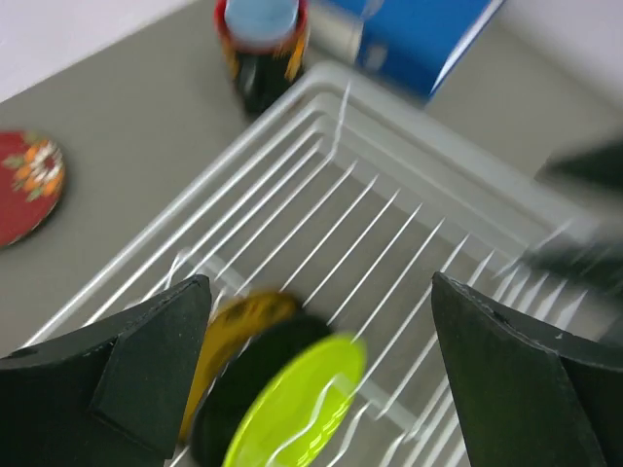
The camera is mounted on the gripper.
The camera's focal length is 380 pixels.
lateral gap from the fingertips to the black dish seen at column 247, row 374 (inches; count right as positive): -2.0
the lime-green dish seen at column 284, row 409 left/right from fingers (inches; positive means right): -1.0
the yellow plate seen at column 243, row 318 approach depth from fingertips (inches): 2.4
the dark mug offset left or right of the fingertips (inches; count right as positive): -2.5
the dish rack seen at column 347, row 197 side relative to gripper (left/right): right
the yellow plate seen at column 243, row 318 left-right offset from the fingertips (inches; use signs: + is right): -2.3
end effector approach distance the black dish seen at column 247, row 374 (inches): 0.6
